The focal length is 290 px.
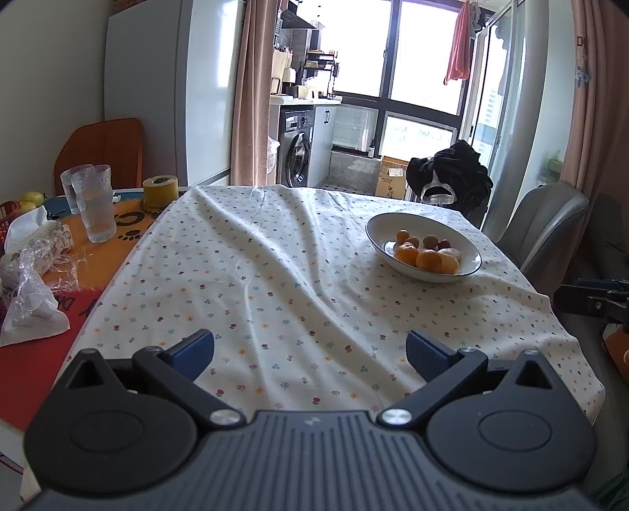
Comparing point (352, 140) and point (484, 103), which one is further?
point (352, 140)

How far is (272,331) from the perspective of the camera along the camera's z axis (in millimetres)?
314

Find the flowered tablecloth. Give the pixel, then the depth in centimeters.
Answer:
[275,275], 39.5 centimeters

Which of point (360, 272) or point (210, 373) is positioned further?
point (360, 272)

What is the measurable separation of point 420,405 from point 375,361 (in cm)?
23.4

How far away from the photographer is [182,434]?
0.05 metres

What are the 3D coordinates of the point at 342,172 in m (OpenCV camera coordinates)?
(0.335, -0.963, 3.038)

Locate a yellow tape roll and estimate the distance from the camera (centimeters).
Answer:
(159, 191), 54.3 centimeters

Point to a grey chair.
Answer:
[550, 224]

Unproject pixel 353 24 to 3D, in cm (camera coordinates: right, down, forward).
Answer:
(43.1, -243.1, 222.4)

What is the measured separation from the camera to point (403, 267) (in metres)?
0.40

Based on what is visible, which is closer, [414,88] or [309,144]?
[309,144]

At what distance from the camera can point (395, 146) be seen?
280.7 centimetres

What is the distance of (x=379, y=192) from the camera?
2630 millimetres

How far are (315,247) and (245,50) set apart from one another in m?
1.15

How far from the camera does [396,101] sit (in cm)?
251.4

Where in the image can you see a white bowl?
[377,232]

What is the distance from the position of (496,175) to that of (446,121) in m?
1.40

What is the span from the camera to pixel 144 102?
907mm

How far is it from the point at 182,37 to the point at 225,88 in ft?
1.13

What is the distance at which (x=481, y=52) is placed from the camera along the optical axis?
1.56 metres
